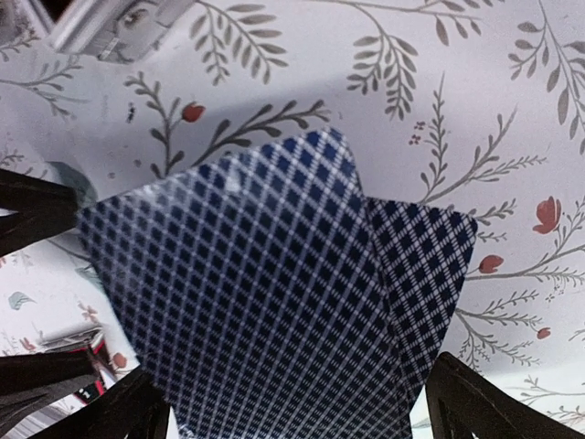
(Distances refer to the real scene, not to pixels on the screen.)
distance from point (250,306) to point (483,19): 93mm
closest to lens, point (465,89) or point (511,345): Point (465,89)
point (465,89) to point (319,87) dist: 39mm
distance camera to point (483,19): 61mm
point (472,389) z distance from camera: 67mm
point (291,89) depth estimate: 74mm
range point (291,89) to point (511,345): 115mm
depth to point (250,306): 61mm
